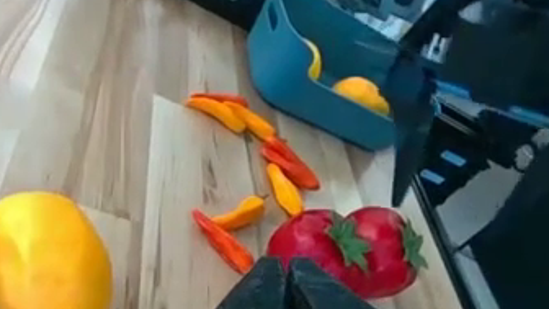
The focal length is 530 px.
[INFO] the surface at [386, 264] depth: 37.0 centimetres.
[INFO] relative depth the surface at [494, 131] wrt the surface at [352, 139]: 25.1 centimetres.
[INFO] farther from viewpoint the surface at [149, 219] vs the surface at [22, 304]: The surface at [149, 219].
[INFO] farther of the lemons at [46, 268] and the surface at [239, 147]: The surface at [239, 147].
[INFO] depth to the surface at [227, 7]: 61.5 centimetres.
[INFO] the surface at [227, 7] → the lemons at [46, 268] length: 45.5 centimetres.
